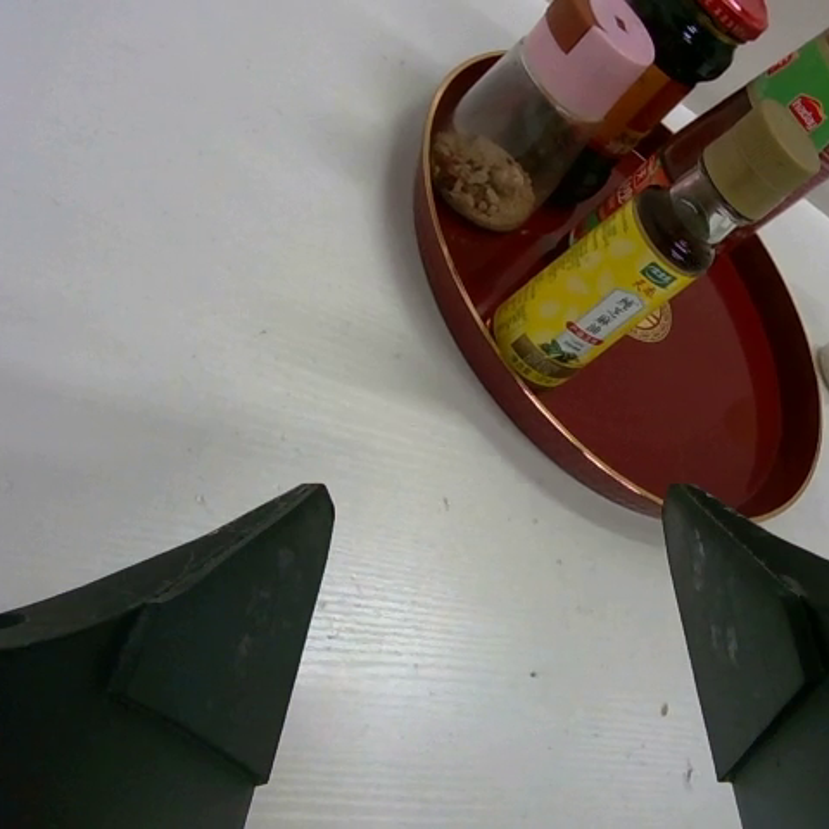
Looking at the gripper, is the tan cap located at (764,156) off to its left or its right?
Right

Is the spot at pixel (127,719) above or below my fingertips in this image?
Below

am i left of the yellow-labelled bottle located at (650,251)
Yep

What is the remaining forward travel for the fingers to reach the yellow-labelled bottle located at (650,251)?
Approximately 0.110 meters

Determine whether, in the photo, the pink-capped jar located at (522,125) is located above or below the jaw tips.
Above

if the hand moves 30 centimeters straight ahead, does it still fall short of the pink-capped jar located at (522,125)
Nope

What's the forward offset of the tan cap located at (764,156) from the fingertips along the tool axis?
Approximately 0.108 meters

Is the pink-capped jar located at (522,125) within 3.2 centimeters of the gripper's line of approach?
Yep

